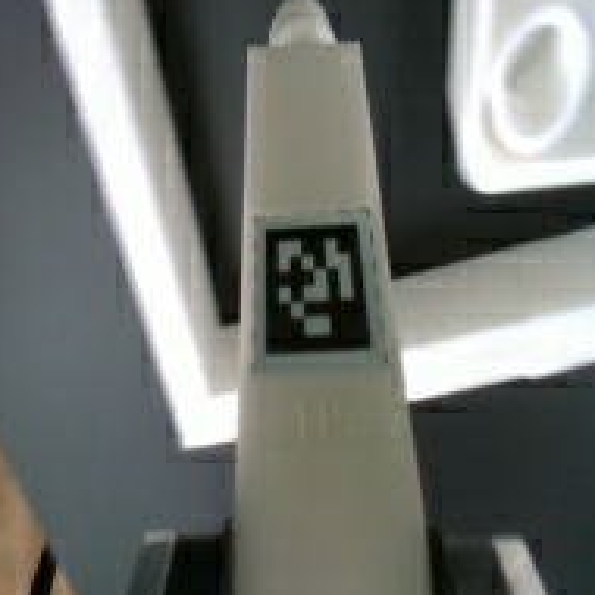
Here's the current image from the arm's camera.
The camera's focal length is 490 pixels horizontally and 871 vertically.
Quick one: depth of the point at 26,299?
Answer: around 10.7 inches
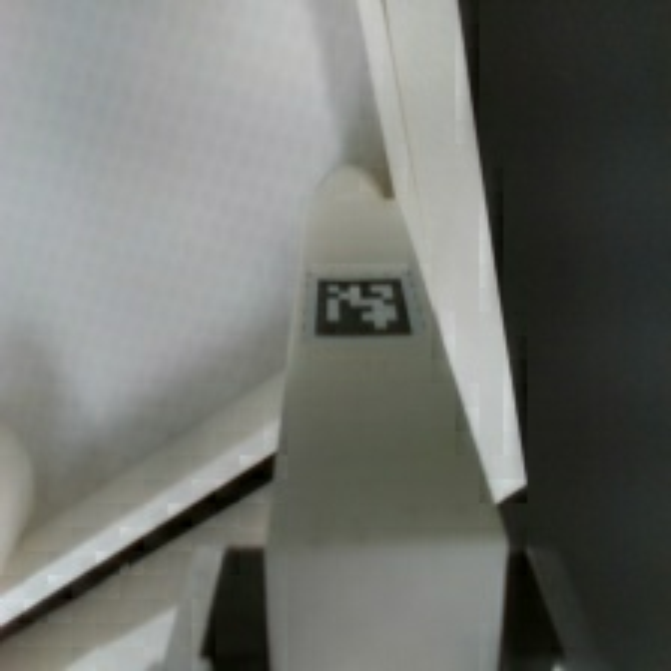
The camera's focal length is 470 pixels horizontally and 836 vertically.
Quick one: depth of the point at 76,142?
Answer: around 7.2 inches
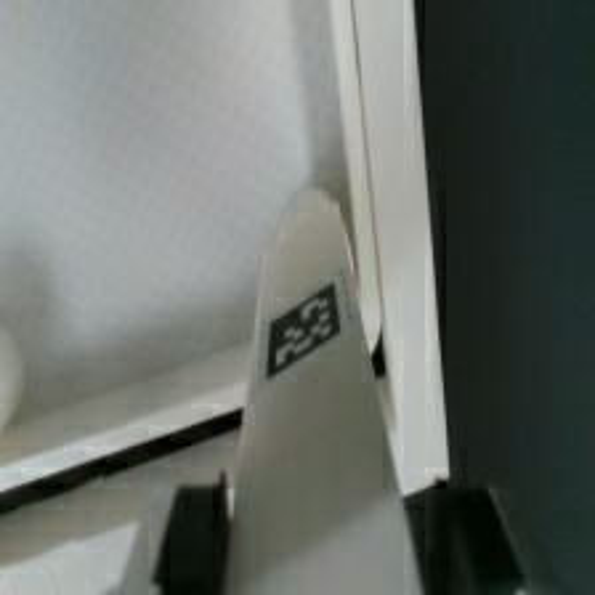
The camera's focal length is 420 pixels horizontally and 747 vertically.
Quick one: depth of the point at 365,200?
Answer: around 6.8 inches
